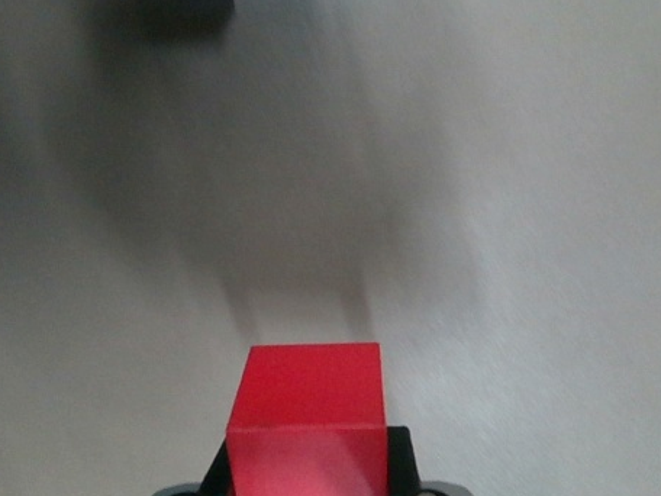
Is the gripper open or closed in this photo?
Partly open, around an object

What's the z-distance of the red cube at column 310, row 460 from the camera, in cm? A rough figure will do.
About 13 centimeters.

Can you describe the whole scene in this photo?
A bright block sits at the bottom of the view, between the dark fingers of a gripper. Behind it is a plain, pale grey surface with a broad, soft shadow across it. A dark, blurry shape pokes in at the top edge.

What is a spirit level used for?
A spirit level is used to check whether a surface is perfectly horizontal or vertical.

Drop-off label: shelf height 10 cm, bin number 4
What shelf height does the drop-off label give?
The label gives a shelf height of 10 cm.

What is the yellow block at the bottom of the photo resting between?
The block is red, and it's between black gripper fingers.

